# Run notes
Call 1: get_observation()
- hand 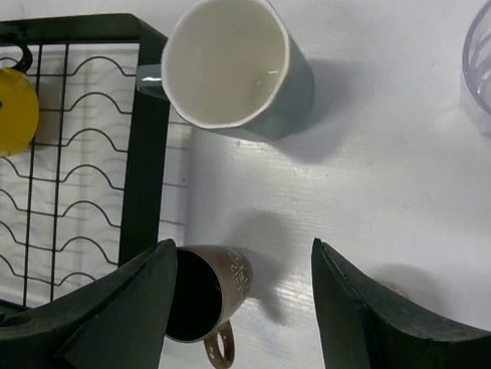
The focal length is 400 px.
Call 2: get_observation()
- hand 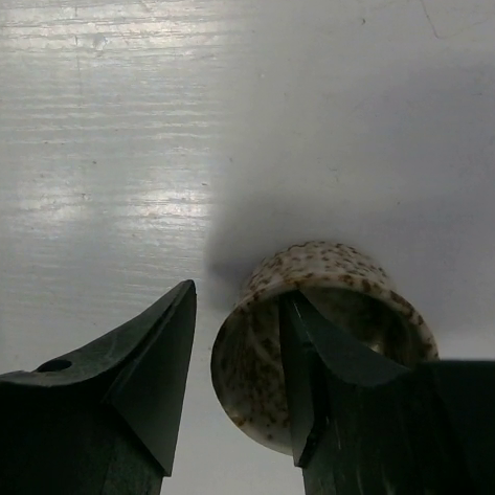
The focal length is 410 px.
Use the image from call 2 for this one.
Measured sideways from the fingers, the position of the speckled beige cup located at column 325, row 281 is 28 millimeters right.
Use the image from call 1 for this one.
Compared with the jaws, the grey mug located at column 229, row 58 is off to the left.
